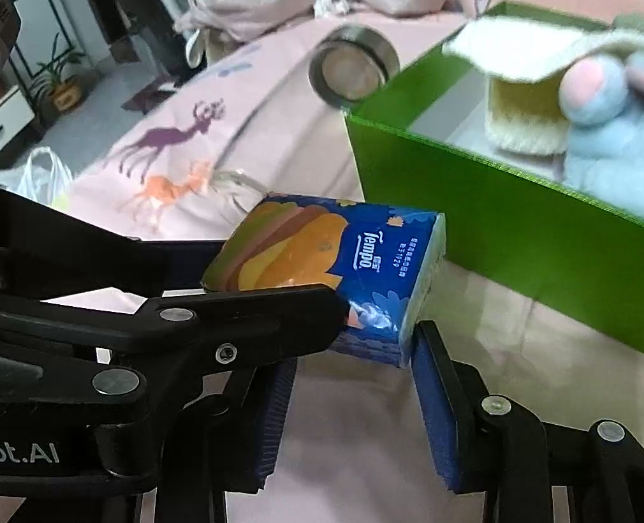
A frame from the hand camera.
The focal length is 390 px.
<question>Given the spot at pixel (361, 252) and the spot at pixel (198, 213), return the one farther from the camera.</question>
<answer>the spot at pixel (198, 213)</answer>
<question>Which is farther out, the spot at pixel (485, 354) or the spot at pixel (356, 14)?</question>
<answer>the spot at pixel (356, 14)</answer>
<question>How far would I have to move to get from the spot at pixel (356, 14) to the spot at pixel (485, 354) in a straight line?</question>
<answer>42.5cm</answer>
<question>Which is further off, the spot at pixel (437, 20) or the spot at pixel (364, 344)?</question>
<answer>the spot at pixel (437, 20)</answer>
